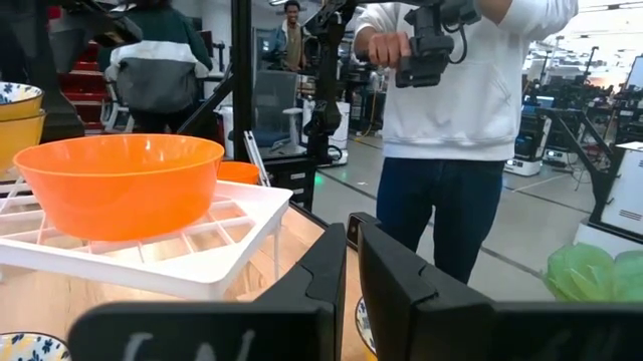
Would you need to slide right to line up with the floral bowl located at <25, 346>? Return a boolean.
false
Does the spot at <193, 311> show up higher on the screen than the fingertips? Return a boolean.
false
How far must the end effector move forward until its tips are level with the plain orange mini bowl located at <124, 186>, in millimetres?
about 70 millimetres
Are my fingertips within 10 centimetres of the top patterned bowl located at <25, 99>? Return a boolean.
false
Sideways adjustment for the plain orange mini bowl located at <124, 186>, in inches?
left: 4.7 inches
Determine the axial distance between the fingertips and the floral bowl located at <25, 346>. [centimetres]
about 8.0 centimetres
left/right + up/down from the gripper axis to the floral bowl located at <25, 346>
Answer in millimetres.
left: 225 millimetres / down: 133 millimetres
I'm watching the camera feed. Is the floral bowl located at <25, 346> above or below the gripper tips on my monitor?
below
